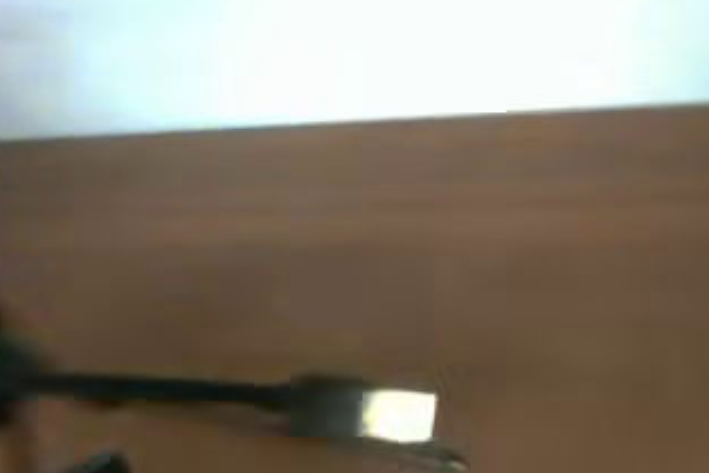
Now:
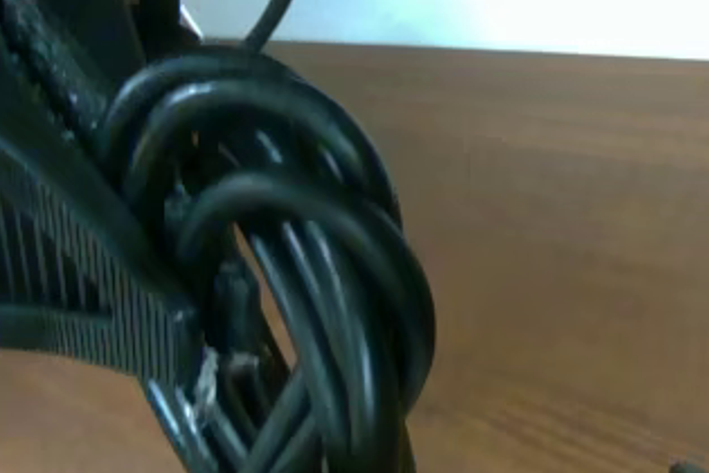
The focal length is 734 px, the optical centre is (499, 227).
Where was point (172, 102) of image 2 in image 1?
moved
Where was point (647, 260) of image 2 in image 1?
[313, 352]
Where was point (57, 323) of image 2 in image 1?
moved
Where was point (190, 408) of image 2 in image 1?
moved
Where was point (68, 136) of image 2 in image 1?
moved
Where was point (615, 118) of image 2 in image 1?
[268, 196]
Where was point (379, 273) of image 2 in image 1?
moved
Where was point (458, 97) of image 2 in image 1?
[89, 196]
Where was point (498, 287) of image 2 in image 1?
[152, 419]
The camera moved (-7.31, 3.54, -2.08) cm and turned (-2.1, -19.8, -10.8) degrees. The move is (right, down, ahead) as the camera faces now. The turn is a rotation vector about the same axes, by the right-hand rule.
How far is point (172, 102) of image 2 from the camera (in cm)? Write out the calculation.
In image 1: it moved, so can't triangulate
Estimated depth ≈ 10.1 cm
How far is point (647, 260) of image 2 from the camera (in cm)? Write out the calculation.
In image 1: (313, 352)
Lens distortion: small
Corrected for the turn = (313, 352) rotated by (2.1, 19.8, 10.8) degrees = (553, 309)
Disparity in x = 553 - 647 = -94 px
Pixels from centre = 553 - 499 = 54 px
Depth = (focal length × move right - pixels from centre × move ahead) / disparity = (734 × (-7.31) - 54 × (-2.08)) / (-94) = (-5365.54 - (-112.32)) / (-94) = -5253.22 / (-94) = 55.9 cm
